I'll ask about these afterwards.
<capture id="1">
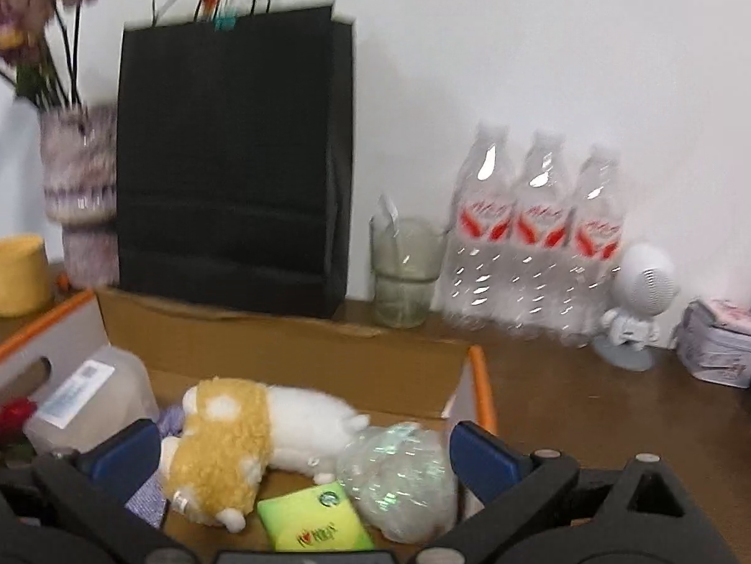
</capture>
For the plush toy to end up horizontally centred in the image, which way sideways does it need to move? right
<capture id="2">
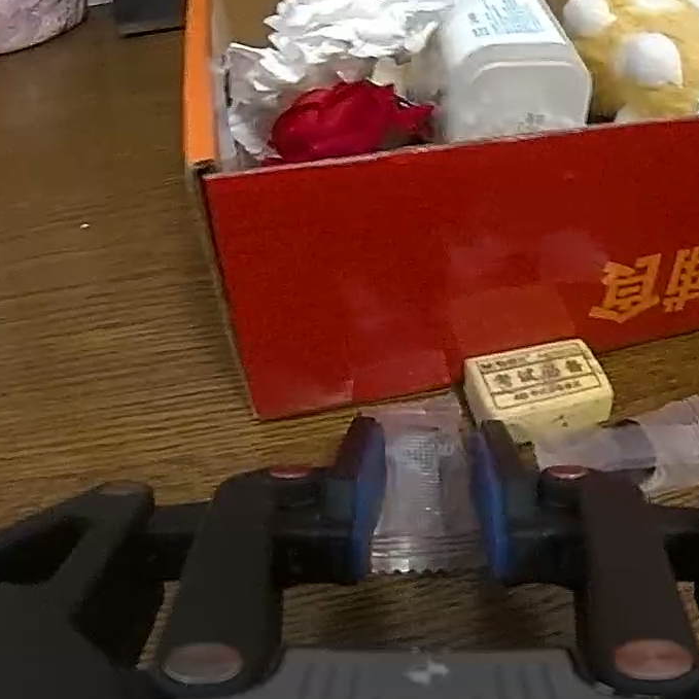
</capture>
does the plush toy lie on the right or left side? right
